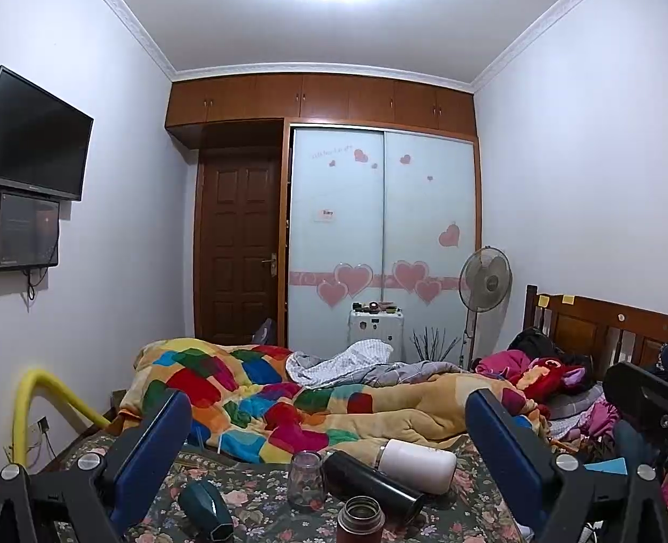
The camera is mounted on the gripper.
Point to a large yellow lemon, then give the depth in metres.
not visible
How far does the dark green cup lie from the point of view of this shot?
0.36 metres
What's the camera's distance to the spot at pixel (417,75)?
2.34 metres
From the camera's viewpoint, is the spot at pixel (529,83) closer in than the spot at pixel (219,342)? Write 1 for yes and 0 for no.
1
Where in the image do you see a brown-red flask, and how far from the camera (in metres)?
(359,534), 0.29 metres
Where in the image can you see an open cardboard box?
not in this picture
